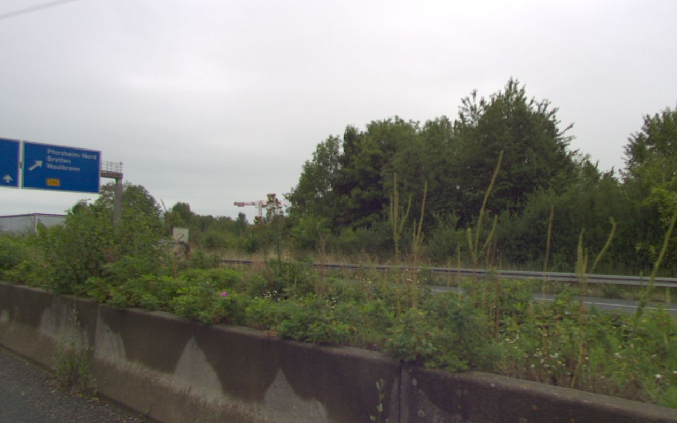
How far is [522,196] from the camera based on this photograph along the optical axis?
104 feet

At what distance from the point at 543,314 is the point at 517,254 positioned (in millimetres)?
12650

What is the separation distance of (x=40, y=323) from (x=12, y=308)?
4.14 ft

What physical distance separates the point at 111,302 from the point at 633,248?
69.3 ft

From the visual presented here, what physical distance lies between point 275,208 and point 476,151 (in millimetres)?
26067

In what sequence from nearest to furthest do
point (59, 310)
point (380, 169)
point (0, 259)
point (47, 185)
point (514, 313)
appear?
point (59, 310), point (0, 259), point (514, 313), point (380, 169), point (47, 185)

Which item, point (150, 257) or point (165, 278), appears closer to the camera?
point (165, 278)

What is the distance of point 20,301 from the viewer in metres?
7.44

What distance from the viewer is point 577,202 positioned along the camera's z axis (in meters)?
23.5

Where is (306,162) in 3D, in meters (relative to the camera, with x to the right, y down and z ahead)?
(-2.75, -4.37, 49.37)

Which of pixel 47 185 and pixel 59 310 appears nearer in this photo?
pixel 59 310

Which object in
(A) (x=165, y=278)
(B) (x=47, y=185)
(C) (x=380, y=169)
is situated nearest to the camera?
(A) (x=165, y=278)

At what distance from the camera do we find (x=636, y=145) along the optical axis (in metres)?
28.9

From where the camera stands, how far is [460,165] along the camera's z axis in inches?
1278

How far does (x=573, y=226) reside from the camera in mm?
22909

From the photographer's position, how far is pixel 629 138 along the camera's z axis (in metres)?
29.6

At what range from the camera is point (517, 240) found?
24.6m

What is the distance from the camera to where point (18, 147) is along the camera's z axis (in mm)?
51359

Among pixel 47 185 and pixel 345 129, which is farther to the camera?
pixel 47 185

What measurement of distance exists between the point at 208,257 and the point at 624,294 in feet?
52.9

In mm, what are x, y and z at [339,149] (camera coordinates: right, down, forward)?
(207, -5390, 48048)

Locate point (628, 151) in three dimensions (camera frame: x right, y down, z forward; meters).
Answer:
(16.69, -3.38, 29.38)

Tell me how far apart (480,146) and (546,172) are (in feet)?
13.6
